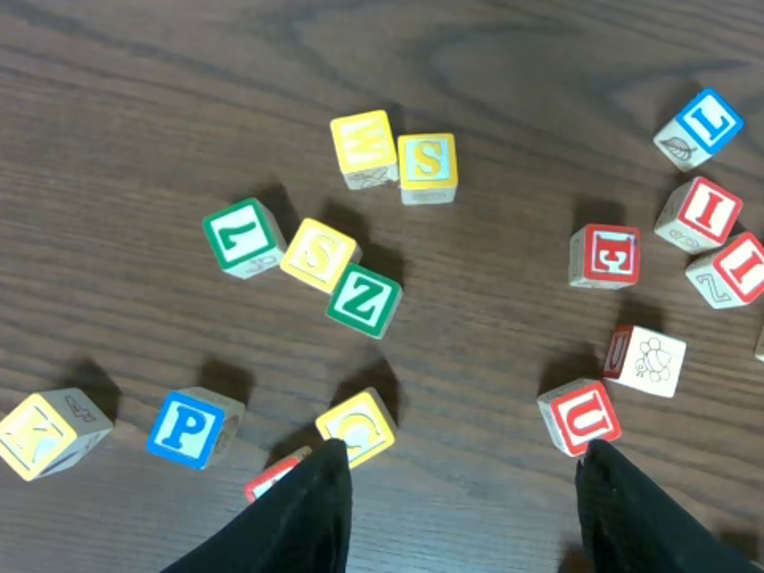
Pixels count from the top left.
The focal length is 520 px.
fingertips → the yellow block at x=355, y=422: 6.7 inches
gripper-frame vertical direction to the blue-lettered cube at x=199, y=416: down
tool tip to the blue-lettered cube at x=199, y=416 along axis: 4.9 inches
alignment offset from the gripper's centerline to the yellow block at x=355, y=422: left by 2.0 inches; down by 3.9 inches
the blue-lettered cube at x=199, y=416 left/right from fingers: left by 4.9 inches
